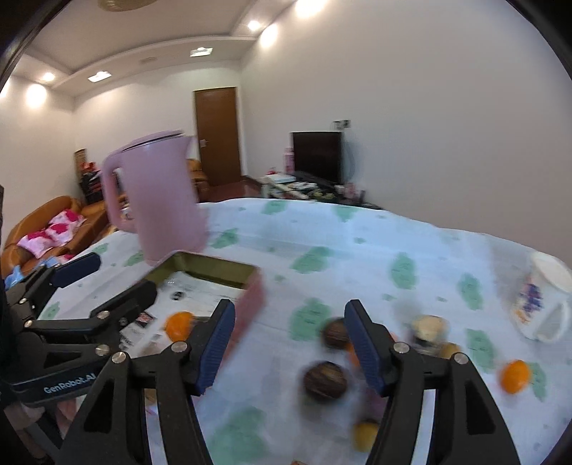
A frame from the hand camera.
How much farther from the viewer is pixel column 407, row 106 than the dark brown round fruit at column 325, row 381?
34.7 in
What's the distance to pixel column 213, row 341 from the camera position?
3.1 in
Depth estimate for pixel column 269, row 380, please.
6.9 in
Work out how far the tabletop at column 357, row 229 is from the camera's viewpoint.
13.8 in
